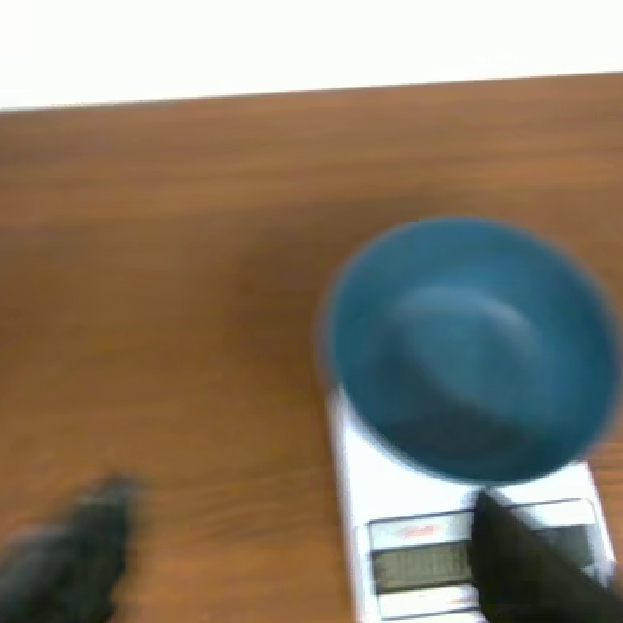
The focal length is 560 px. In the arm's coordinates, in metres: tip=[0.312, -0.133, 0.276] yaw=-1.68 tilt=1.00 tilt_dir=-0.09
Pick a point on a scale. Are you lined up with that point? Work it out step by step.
Scale: pixel (405, 507)
Where the gripper would land if lowered vertically: (312, 609)
Error right in the picture ≈ 0.058 m
Error up in the picture ≈ 0.056 m
Picture right, in the arm's axes = (cos(yaw), sin(yaw)) = (cos(-1.68), sin(-1.68)) = (-0.109, -0.994)
Picture up, in the arm's axes = (-sin(yaw), cos(yaw)) = (0.994, -0.109)
Move = error right * picture right + error up * picture up = 0.058 * (-0.109, -0.994) + 0.056 * (0.994, -0.109) = (0.049, -0.064) m
Goal = tip + move = (0.312, -0.133) + (0.049, -0.064) = (0.361, -0.197) m
Length of the move = sqrt(0.049^2 + (-0.064)^2) = 0.081 m
Lined up (within 0.02 m)? 0.081 >= 0.02, so no
